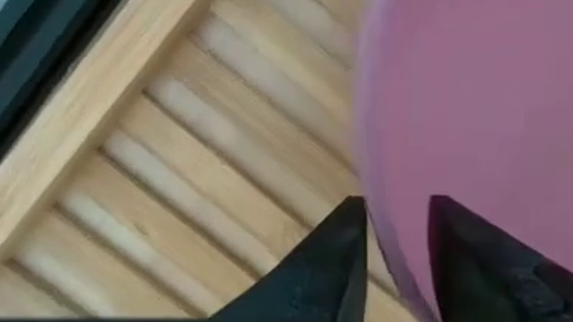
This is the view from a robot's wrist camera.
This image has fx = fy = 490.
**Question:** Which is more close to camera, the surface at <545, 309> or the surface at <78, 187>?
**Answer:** the surface at <545, 309>

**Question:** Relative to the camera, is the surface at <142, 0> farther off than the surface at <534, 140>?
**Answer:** yes

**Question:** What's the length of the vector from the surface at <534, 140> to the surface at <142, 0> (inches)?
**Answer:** 5.2 in

